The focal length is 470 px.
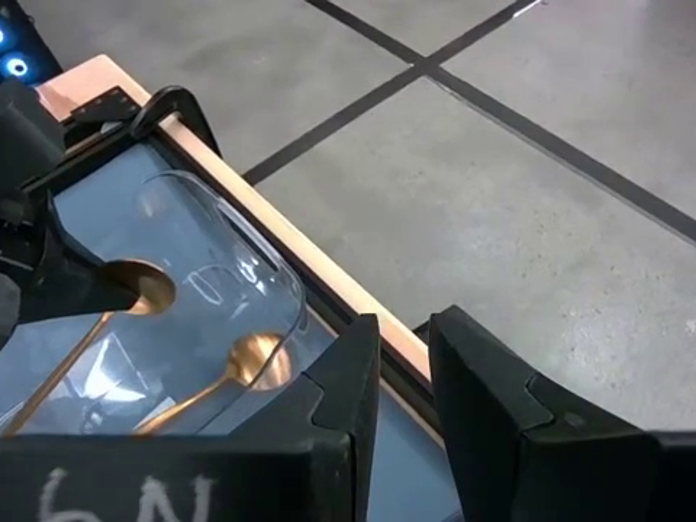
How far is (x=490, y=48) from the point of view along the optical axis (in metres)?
1.830

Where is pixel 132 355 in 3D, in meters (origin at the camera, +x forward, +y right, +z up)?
(0.385, -0.172, -0.076)

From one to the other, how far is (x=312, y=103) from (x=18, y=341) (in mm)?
1515

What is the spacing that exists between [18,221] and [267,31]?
2.032 meters

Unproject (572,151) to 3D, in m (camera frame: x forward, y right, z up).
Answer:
(1.517, 0.740, 0.361)

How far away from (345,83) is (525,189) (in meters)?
0.804

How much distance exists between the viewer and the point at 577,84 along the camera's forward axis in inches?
66.17

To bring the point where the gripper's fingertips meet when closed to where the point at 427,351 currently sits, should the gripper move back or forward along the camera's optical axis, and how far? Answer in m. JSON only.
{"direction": "forward", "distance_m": 0.247}

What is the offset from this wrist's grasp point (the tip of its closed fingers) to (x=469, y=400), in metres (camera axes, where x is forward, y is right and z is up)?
(-0.030, 0.005, -0.006)

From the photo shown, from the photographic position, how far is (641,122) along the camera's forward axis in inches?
61.15

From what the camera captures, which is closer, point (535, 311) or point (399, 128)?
point (535, 311)

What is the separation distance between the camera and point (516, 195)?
1447 mm

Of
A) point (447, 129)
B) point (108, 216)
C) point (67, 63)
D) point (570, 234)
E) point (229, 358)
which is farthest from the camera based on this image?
point (67, 63)

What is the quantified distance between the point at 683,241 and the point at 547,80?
767 mm

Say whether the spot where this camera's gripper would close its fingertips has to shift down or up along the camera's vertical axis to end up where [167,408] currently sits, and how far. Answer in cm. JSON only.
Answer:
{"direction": "down", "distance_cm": 9.3}

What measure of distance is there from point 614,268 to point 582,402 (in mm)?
1410

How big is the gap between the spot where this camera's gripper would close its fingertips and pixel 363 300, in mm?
277

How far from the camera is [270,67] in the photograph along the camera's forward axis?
6.246ft

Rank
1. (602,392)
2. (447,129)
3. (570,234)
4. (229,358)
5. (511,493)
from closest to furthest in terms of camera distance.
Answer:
(511,493) < (229,358) < (602,392) < (570,234) < (447,129)

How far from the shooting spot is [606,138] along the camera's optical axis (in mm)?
1531

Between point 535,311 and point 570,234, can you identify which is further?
point 570,234

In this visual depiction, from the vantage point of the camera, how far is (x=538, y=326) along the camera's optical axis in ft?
4.002

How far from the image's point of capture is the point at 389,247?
1.395 m

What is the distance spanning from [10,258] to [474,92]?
67.57 inches

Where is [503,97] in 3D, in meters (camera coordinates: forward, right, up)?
(1.677, 0.566, 0.591)

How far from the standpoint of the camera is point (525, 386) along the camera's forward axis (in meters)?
0.070

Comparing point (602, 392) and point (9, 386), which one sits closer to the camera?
point (9, 386)
